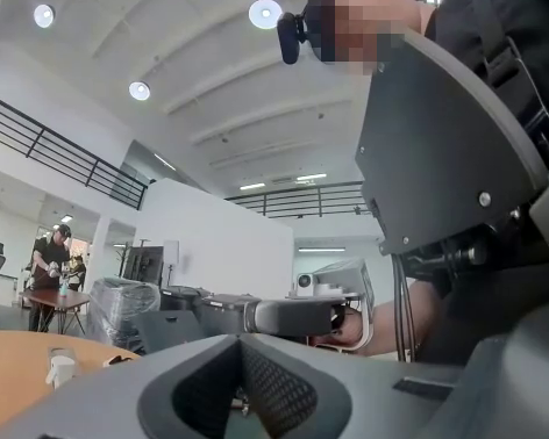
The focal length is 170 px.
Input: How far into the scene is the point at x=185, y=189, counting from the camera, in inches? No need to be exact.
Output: 192 in
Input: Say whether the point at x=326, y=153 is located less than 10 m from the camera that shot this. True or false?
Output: true
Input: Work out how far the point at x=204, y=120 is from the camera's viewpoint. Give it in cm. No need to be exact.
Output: 695 cm
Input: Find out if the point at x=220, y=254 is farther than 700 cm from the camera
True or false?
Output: false
